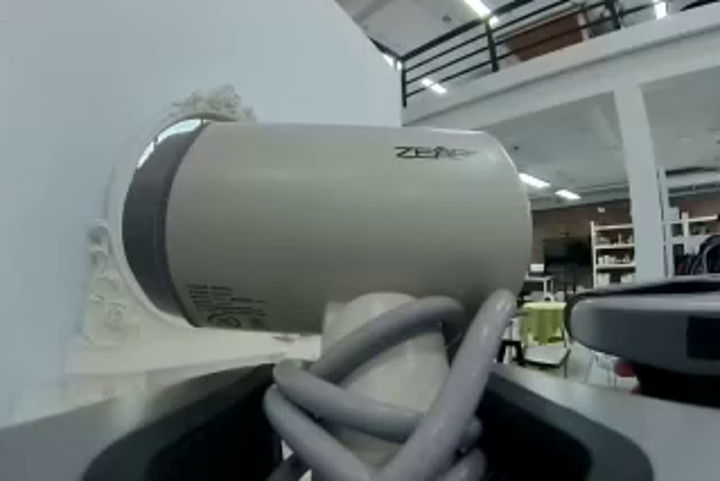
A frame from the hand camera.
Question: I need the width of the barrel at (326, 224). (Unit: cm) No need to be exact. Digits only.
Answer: 6

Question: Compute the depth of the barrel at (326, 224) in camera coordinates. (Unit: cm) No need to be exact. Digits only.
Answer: 10

